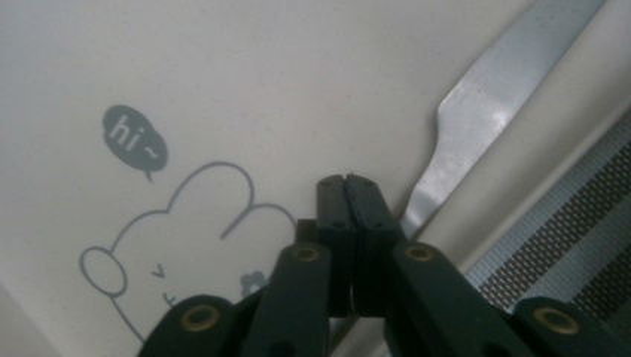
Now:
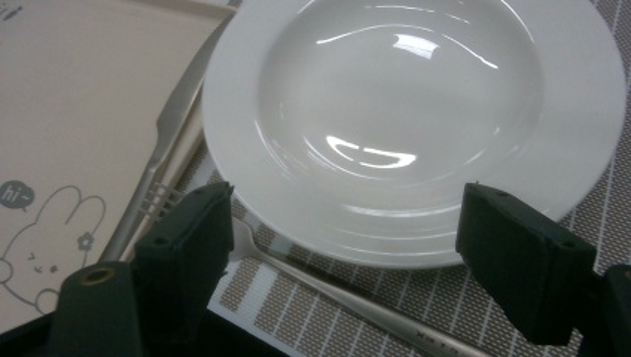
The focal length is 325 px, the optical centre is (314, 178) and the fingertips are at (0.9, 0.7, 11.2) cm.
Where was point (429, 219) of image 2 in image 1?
out of view
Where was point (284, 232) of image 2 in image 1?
out of view
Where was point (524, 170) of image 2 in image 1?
out of view
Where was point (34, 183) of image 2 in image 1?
[169, 131]
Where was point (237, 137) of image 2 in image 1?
out of view
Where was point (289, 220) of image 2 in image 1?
out of view
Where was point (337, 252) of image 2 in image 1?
out of view
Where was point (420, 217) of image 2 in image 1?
out of view
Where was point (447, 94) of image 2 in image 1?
out of view
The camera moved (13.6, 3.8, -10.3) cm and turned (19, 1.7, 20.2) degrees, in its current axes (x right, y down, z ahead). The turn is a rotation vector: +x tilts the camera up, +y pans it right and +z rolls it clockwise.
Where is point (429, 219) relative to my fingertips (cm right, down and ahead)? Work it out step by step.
In image 1: out of view, so can't triangulate
Depth ≈ 14.5 cm
Right of the camera = (x - centre x) × depth / focal length = (429 - 314) × 14.5 / 325 = 5.1 cm
Down from the camera = (y - centre y) × depth / focal length = (219 - 178) × 14.5 / 325 = 1.8 cm
Offset = (right, down, depth) - fingertips = (5.1, 1.8, 14.5) - (0.9, 0.7, 11.2) = (4.2, 1.1, 3.3) cm
Would the fingertips close on that exact spot? no
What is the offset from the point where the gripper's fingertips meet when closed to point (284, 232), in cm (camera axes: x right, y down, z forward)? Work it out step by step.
In image 1: out of view, so can't triangulate
Depth ≈ 14.2 cm
Right of the camera = (x - centre x) × depth / focal length = (284 - 314) × 14.2 / 325 = -1.3 cm
Down from the camera = (y - centre y) × depth / focal length = (232 - 178) × 14.2 / 325 = 2.4 cm
Offset = (right, down, depth) - fingertips = (-1.3, 2.4, 14.2) - (0.9, 0.7, 11.2) = (-2.2, 1.7, 3.0) cm
Would the fingertips close on that exact spot? no
